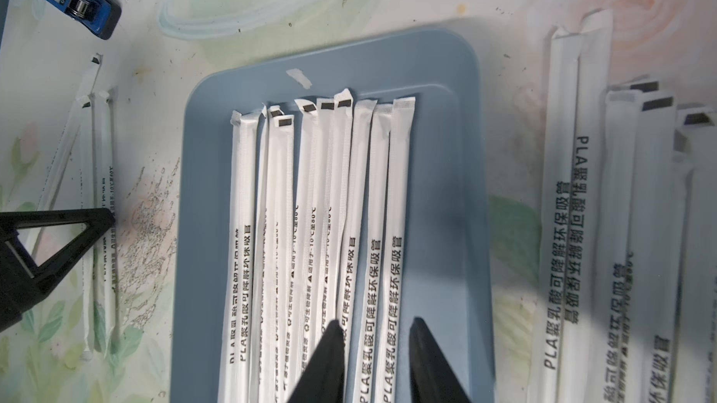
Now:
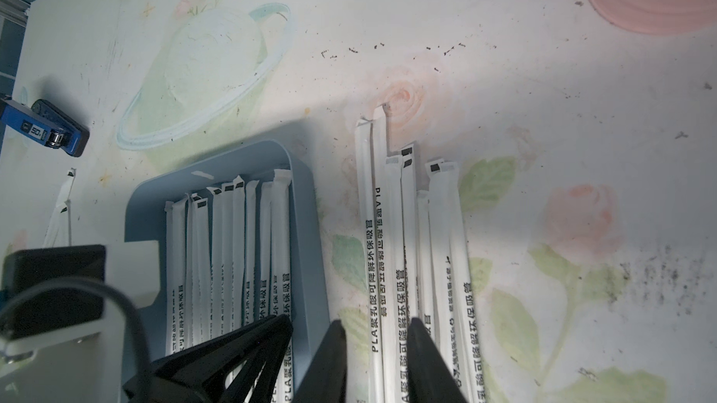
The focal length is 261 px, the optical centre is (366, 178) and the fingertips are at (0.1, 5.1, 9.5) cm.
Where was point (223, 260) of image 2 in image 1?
[314, 203]
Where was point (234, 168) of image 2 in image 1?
[344, 76]
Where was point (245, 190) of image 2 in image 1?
[353, 113]
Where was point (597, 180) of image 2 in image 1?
out of view
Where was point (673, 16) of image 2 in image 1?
out of view
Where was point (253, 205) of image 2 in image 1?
[365, 135]
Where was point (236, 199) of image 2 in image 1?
[337, 123]
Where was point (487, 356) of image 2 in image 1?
out of view
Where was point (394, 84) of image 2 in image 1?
out of view
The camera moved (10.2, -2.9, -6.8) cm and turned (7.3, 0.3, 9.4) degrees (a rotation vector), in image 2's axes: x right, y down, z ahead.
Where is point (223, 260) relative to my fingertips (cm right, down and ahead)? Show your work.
In image 1: (314, 203)
Lens distortion: small
Corrected for the turn = (314, 203) rotated by (-7.3, -0.3, -9.4) degrees = (319, 246)
Shift in x = 319 − 223 = 96 px
Pixels from centre = 319 − 366 = -47 px
Depth = (focal length × move right − pixels from centre × move ahead) / shift = (261 × 10.2 − (-47) × (-6.8)) / 96 = (2662.2 − 319.6) / 96 = 2342.6 / 96 = 24.4 cm
Right of the camera ≈ -13.4 cm
Down from the camera ≈ 7.2 cm
From the fingertips = (right, down, depth) − fingertips = (-13.4, 7.2, 24.4) − (0.1, 5.1, 9.5) = (-13.5, 2.1, 14.9) cm
Would the fingertips close on that exact spot? no
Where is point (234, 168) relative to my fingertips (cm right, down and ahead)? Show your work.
In image 1: (344, 76)
Lens distortion: small
Corrected for the turn = (344, 76) rotated by (-7.3, -0.3, -9.4) degrees = (330, 117)
Shift in x = 330 − 234 = 96 px
Pixels from centre = 330 − 366 = -36 px
Depth = (focal length × move right − pixels from centre × move ahead) / shift = (261 × 10.2 − (-36) × (-6.8)) / 96 = (2662.2 − 244.8) / 96 = 2417.4 / 96 = 25.2 cm
Right of the camera ≈ -12.8 cm
Down from the camera ≈ -0.8 cm
From the fingertips = (right, down, depth) − fingertips = (-12.8, -0.8, 25.2) − (0.1, 5.1, 9.5) = (-12.9, -5.9, 15.7) cm
Would the fingertips close on that exact spot? no
